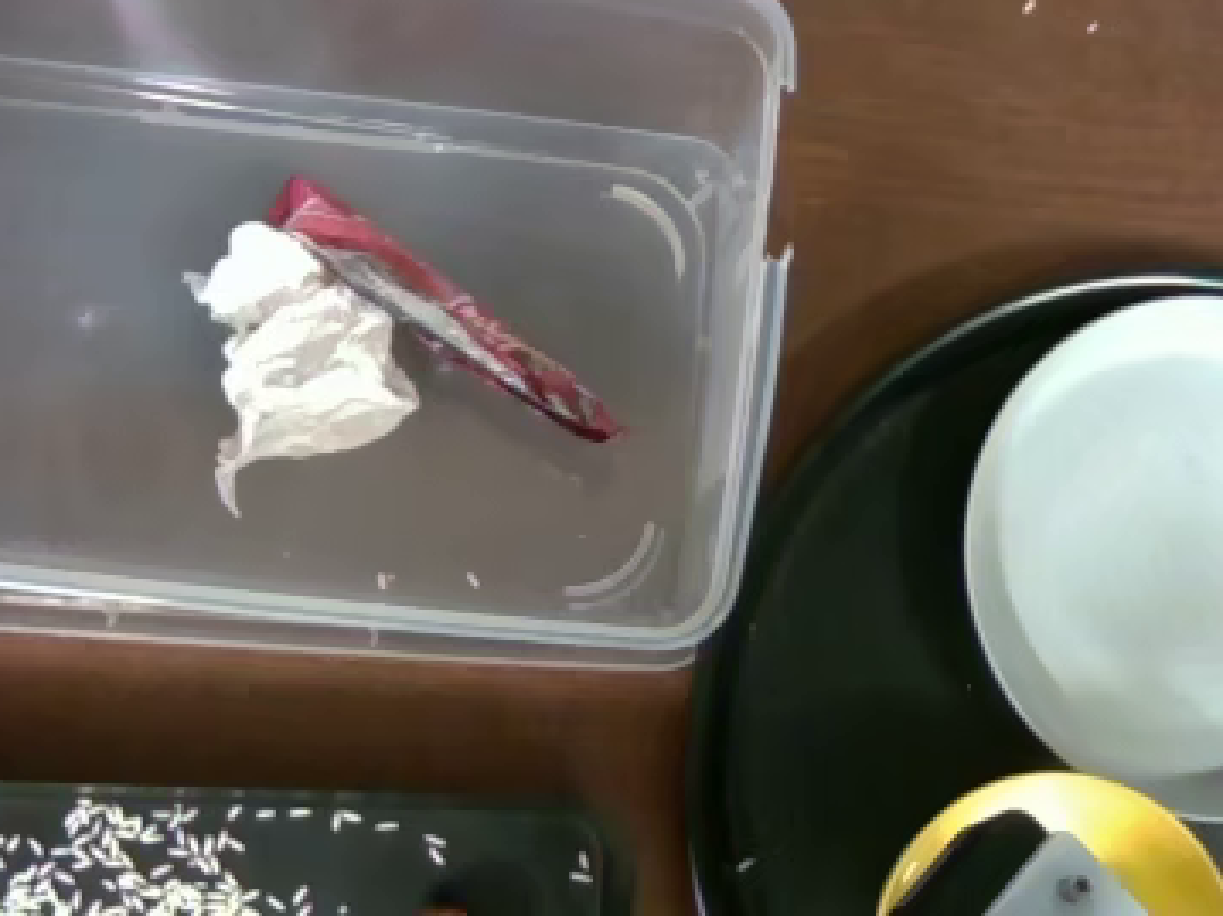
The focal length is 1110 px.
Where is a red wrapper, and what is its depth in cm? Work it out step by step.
Pixel: (379, 267)
Edges: (280, 194), (604, 437)
Size in the image = sqrt((604 - 280)**2 + (437 - 194)**2) = 405 px
True size ~ 13.1 cm
Depth = focal length * true size / size in the image = 1110 * 13.1 / 405 = 35.9 cm
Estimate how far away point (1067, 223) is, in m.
0.421
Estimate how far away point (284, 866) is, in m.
0.360
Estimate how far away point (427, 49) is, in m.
0.355
